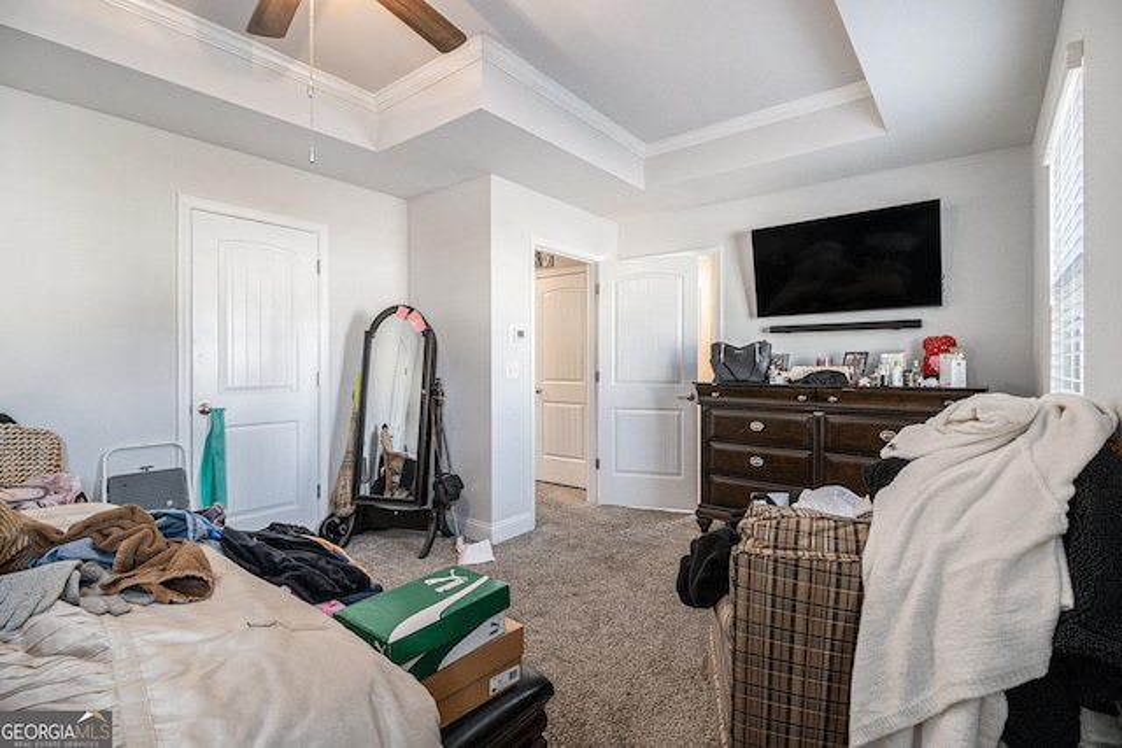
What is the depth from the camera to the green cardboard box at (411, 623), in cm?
110.4
